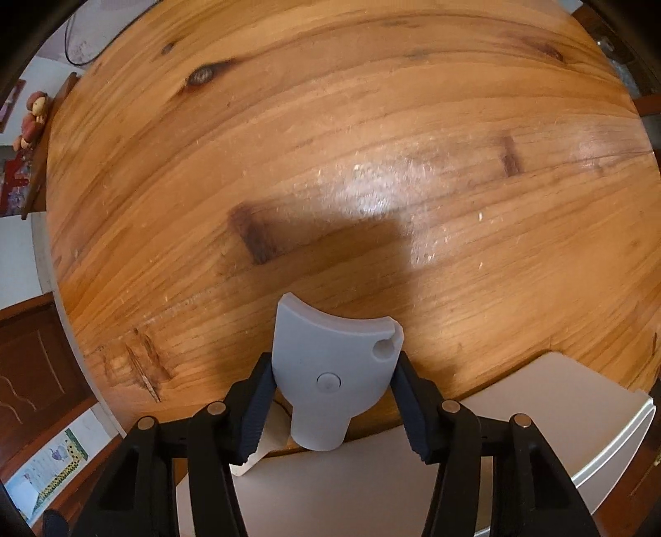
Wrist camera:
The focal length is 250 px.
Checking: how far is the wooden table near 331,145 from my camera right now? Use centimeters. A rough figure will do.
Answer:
10 cm
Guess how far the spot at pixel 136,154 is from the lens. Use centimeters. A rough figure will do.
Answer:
11 cm
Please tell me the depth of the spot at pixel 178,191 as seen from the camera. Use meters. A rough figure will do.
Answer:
0.11 m
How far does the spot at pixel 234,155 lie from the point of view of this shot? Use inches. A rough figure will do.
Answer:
4 in
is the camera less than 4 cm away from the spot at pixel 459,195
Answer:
No
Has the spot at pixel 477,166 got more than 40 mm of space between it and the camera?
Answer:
Yes
